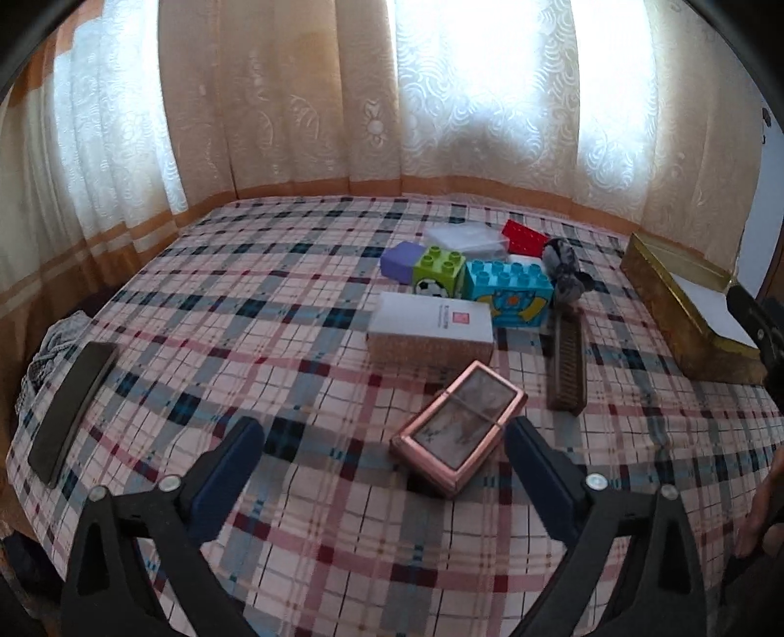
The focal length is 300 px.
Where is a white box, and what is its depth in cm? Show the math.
Position in the image: (431, 321)
Opposite edges: (367, 327), (494, 341)
Size in pixels = sqrt((494 - 367)**2 + (341 - 327)**2) = 128 px
Actual size ~ 7.7 cm
Distance = focal length * actual size / size in pixels = 300 * 7.7 / 128 = 18.0 cm
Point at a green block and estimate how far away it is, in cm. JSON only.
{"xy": [439, 272], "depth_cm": 20.3}
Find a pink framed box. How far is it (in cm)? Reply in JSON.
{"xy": [458, 429], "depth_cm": 13.9}
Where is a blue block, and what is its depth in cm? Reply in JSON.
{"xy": [510, 291], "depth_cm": 19.4}
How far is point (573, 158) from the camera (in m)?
0.316
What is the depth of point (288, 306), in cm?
24.2
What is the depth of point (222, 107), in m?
0.340
